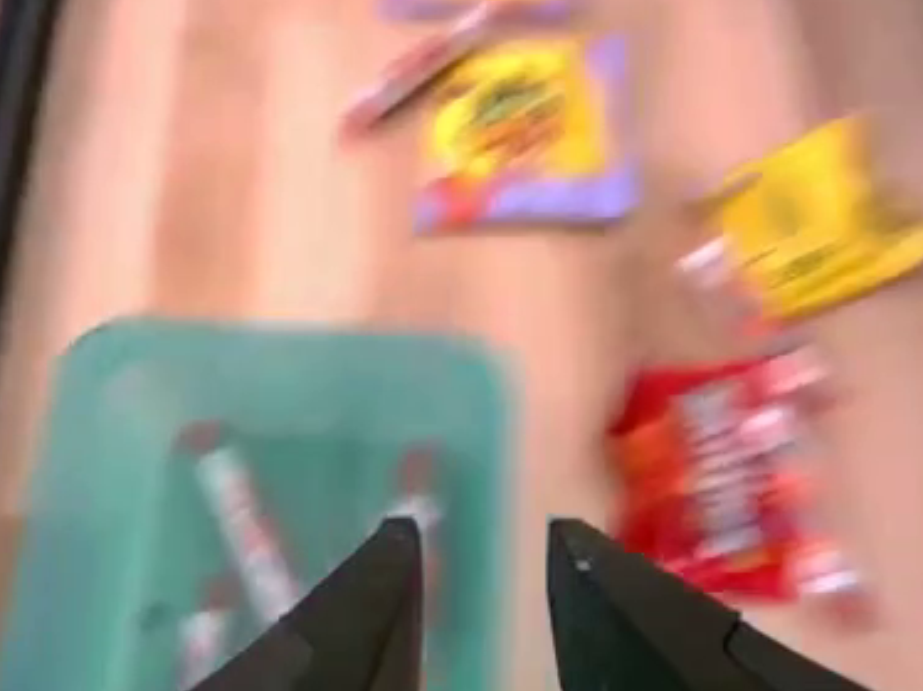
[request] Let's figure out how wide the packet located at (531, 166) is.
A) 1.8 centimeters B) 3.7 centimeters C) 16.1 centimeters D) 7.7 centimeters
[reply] D
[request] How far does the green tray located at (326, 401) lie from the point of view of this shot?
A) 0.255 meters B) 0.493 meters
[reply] A
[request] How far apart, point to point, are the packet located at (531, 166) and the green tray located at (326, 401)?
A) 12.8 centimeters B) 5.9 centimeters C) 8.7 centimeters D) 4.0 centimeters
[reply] A
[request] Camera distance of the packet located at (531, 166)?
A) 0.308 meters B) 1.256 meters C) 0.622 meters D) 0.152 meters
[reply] A
